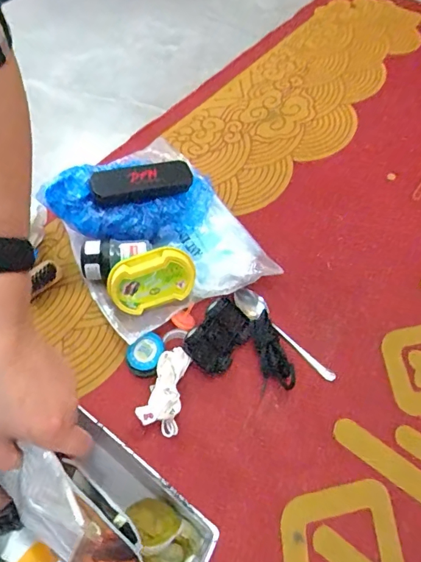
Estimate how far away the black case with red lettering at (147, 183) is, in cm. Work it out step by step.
Opposite edges: (90, 191), (193, 176)
Physical size across the line of sight ≈ 15.0 cm
Size in pixels = √((193 - 90)² + (191 - 176)²) = 104 px
Focal length ≈ 440 px
Depth = focal length × physical size / size in pixels = 440 × 15.0 / 104 = 63.5 cm
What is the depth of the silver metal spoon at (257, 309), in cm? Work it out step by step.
Opposite edges: (233, 293), (336, 375)
Physical size across the line of sight ≈ 17.4 cm
Size in pixels = √((336 - 233)² + (375 - 293)²) = 132 px
Depth = focal length × physical size / size in pixels = 440 × 17.4 / 132 = 58.0 cm
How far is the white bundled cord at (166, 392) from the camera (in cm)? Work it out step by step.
Opposite edges: (181, 346), (164, 436)
Physical size across the line of sight ≈ 10.8 cm
Size in pixels = √((181 - 164)² + (436 - 346)²) = 92 px
Depth = focal length × physical size / size in pixels = 440 × 10.8 / 92 = 51.7 cm
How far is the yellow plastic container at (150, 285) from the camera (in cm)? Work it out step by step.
Opposite edges: (108, 295), (194, 265)
Physical size across the line of sight ≈ 12.0 cm
Size in pixels = √((194 - 108)² + (295 - 265)²) = 91 px
Depth = focal length × physical size / size in pixels = 440 × 12.0 / 91 = 58.0 cm
